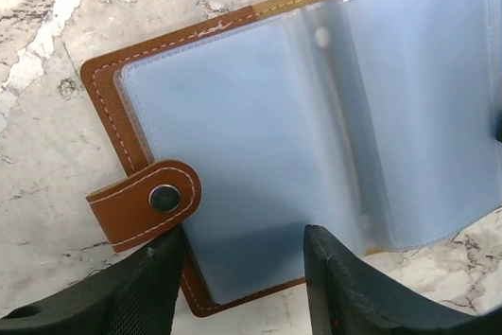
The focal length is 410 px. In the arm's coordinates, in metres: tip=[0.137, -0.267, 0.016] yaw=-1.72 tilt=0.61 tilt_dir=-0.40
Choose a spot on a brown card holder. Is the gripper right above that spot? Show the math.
Brown card holder: pixel (133, 222)
Where the gripper would land: (242, 230)
Error right in the picture: about -0.038 m
Error up in the picture: about 0.009 m
Picture right, in the arm's axes = (cos(yaw), sin(yaw)) = (cos(-1.72), sin(-1.72)) = (-0.149, -0.989)
Picture up, in the arm's axes = (-sin(yaw), cos(yaw)) = (0.989, -0.149)
Move = error right * picture right + error up * picture up = -0.038 * (-0.149, -0.989) + 0.009 * (0.989, -0.149) = (0.015, 0.036) m
New position = tip + move = (0.137, -0.267) + (0.015, 0.036) = (0.152, -0.231) m
Length of the move = sqrt(0.015^2 + 0.036^2) = 0.039 m
Lined up (within 0.02 m)? 0.039 >= 0.02, so no
